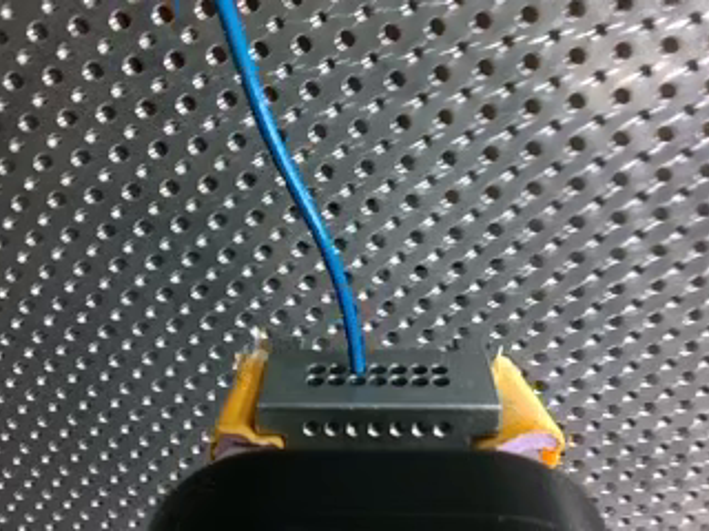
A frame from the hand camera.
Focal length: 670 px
Q: The perforated table at (674, 222) or the connector at (377, 388), farther from camera?
A: The perforated table, by depth.
Q: Is the surface at (220, 375) less than 20 centimeters out from the lens? Yes or no?
A: No
Q: Which lies at the greater depth: the surface at (577, 403) or the surface at (535, 209)?
A: The surface at (577, 403) is the farther one.
Q: need distance the surface at (269, 363) to the perforated table at (674, 222)
Report lengths in centimeters.
A: The distance is about 27.3 centimeters.
